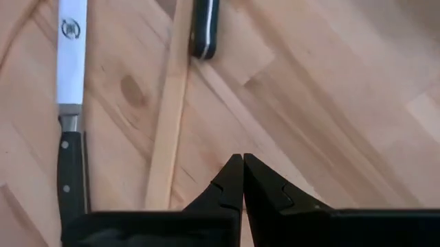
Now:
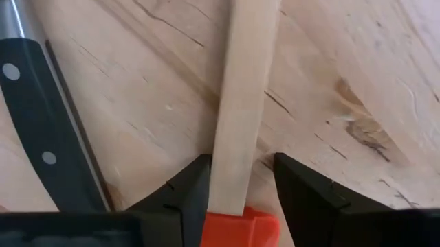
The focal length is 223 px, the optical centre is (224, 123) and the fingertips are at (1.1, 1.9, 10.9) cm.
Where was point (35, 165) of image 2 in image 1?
[58, 191]
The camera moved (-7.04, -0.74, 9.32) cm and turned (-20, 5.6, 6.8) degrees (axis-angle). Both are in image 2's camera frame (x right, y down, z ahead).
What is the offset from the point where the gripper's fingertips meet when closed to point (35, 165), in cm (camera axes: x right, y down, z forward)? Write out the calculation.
Same point in image 1: (58, 191)
Lens distortion: small
Corrected for the turn = (58, 191) rotated by (20, -5.6, -6.8) degrees = (38, 134)
Disparity in y = 134 - 165 = -31 px
Pixels from centre = 134 - 123 = 11 px
Depth = (focal length × move down - pixels from centre × move ahead) / disparity = (223 × (-0.74) - 11 × 9.32) / (-31) = (-165.02 - 102.52) / (-31) = -267.54 / (-31) = 8.6 cm
Right of the camera = (x - centre x) × depth / focal length = (35 - 224) × 8.6 / 223 = -7.3 cm
Down from the camera = (y - centre y) × depth / focal length = (165 - 123) × 8.6 / 223 = 1.6 cm
Offset = (right, down, depth) - fingertips = (-7.3, 1.6, 8.6) - (1.1, 1.9, 10.9) = (-8.4, -0.3, -2.3) cm
Between the fingers? no
